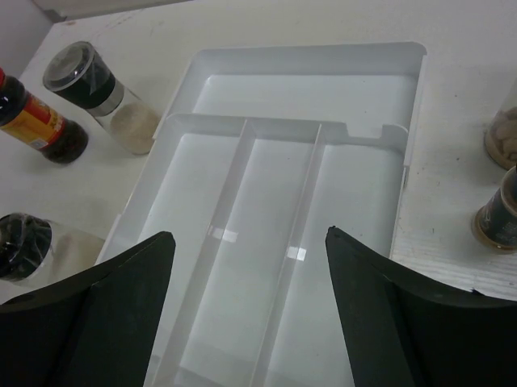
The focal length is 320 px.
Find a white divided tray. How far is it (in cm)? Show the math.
Position in the image: (248, 193)
Opposite edges: (137, 184), (392, 238)
Apparent size = √((392 − 137)² + (238 − 184)²) = 261 px
Actual size ≈ 26.5 cm
Distance from the camera = focal length × actual size / apparent size = 320 × 26.5 / 261 = 32.5 cm
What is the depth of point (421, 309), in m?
0.062
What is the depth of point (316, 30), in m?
0.405
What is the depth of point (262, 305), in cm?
28.5
